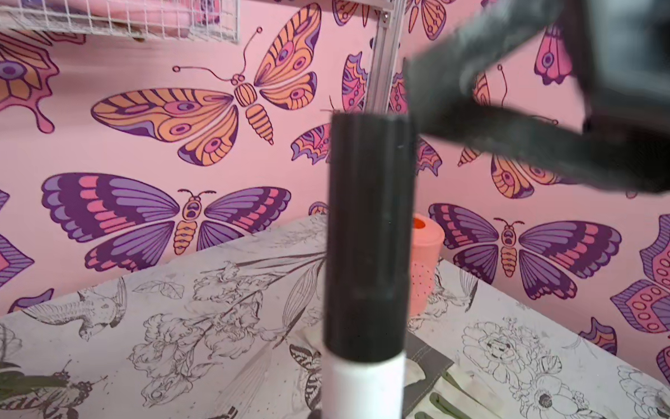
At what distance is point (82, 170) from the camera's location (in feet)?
1.605

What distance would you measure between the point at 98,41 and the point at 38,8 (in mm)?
191

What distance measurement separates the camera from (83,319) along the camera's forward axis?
47.7 centimetres

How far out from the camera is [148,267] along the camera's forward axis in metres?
0.578

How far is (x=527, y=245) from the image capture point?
637 mm

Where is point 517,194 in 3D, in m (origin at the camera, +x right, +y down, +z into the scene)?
(0.314, -0.023, 0.632)

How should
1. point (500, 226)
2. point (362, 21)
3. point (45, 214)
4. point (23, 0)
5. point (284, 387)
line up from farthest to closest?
point (362, 21)
point (500, 226)
point (45, 214)
point (284, 387)
point (23, 0)

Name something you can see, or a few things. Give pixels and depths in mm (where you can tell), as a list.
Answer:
- black cap [370,234]
- pen [365,415]: 57 mm

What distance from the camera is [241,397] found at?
0.408 metres

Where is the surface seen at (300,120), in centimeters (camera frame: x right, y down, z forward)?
(-6.2, -15.1, 69.8)

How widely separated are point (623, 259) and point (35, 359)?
0.763 meters

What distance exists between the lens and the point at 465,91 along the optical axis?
8.4 cm

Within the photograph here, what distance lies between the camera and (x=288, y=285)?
583mm

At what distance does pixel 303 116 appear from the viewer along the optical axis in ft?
2.297

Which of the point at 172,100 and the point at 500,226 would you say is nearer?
the point at 172,100

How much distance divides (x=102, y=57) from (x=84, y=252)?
0.772 ft

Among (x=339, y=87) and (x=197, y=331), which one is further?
(x=339, y=87)

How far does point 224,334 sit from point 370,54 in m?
0.558
